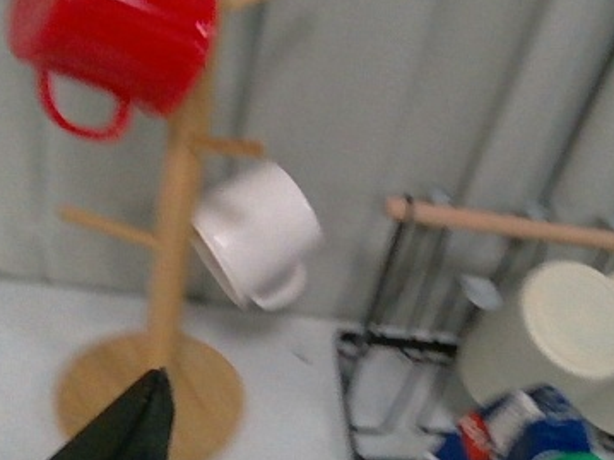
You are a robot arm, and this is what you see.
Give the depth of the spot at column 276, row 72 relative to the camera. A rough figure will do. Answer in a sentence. From the lens, the spot at column 276, row 72 is about 17 in away.
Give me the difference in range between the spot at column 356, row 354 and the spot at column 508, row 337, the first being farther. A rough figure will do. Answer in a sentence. In this image, the spot at column 356, row 354 is behind the spot at column 508, row 337 by roughly 4 in.
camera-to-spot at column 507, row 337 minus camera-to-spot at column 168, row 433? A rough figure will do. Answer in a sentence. The offset in depth of the spot at column 507, row 337 relative to the spot at column 168, row 433 is 12 in.
